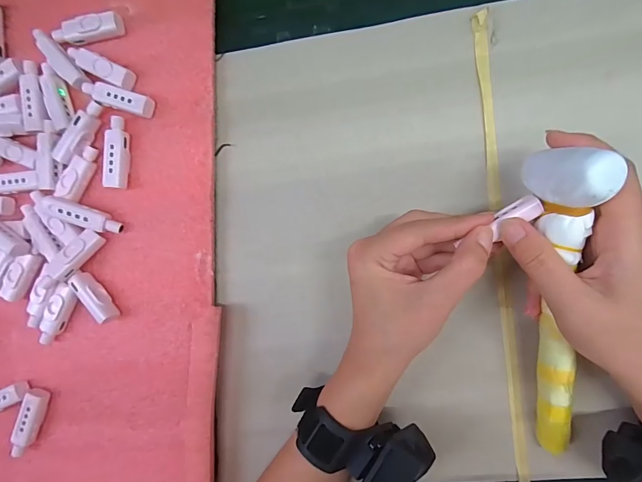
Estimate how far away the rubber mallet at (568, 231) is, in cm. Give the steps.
Endpoints: (605, 149), (541, 446)
Actual span ≈ 19.7 cm
Span in the image = √((605 − 541)² + (446 − 149)²) = 304 px
Focal length ≈ 360 px
Depth = focal length × actual span / span in the image = 360 × 19.7 / 304 = 23.3 cm
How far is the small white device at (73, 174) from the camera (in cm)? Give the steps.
Endpoints: (92, 146), (64, 198)
Actual span ≈ 4.8 cm
Span in the image = √((92 − 64)² + (198 − 146)²) = 59 px
Depth = focal length × actual span / span in the image = 360 × 4.8 / 59 = 29.3 cm
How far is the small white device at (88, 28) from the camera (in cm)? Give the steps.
Endpoints: (51, 36), (123, 22)
Actual span ≈ 5.9 cm
Span in the image = √((123 − 51)² + (36 − 22)²) = 73 px
Depth = focal length × actual span / span in the image = 360 × 5.9 / 73 = 29.1 cm
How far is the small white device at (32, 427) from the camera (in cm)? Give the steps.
Endpoints: (40, 388), (18, 457)
Actual span ≈ 6.0 cm
Span in the image = √((40 − 18)² + (457 − 388)²) = 72 px
Depth = focal length × actual span / span in the image = 360 × 6.0 / 72 = 30.0 cm
